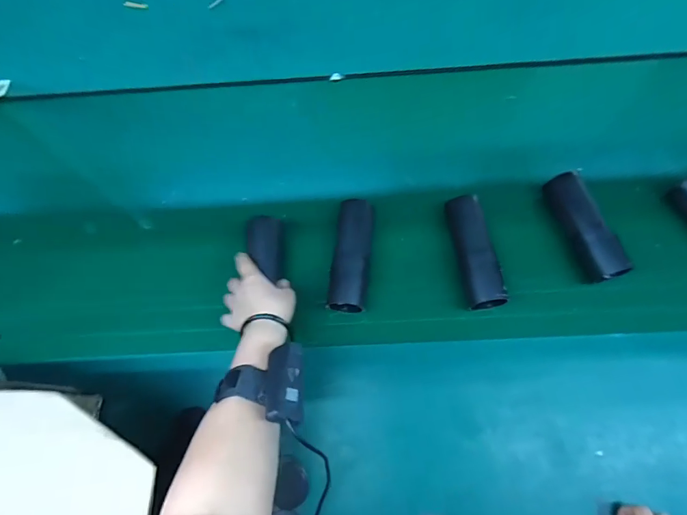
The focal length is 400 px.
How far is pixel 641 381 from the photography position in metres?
0.53

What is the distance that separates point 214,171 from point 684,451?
977mm

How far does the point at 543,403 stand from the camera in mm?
520

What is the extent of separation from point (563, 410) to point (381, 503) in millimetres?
258

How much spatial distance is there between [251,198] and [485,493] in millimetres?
800

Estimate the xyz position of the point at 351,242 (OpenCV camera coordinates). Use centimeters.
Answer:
(1.0, -2.2, 56.8)

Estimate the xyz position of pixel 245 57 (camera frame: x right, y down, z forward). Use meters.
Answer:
(-0.243, -0.498, 1.004)

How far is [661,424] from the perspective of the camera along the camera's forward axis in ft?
1.65

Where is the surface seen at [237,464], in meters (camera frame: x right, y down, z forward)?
(-0.085, 0.166, 0.325)

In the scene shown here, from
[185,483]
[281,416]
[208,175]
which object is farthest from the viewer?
[208,175]

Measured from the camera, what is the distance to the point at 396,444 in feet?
1.70

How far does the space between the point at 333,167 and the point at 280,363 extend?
2.554 feet

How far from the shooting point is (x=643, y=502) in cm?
47.2

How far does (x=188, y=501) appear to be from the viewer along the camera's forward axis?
295mm

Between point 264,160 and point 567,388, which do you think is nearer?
point 567,388

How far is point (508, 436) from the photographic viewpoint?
0.51 m

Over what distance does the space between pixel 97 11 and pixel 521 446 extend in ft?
3.83

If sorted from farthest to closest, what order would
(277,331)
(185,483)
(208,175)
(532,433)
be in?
(208,175) > (532,433) > (277,331) > (185,483)

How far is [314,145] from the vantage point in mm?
1050

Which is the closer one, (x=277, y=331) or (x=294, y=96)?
(x=277, y=331)

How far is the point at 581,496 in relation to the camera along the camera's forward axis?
0.47 m

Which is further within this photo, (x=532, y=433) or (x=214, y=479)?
(x=532, y=433)
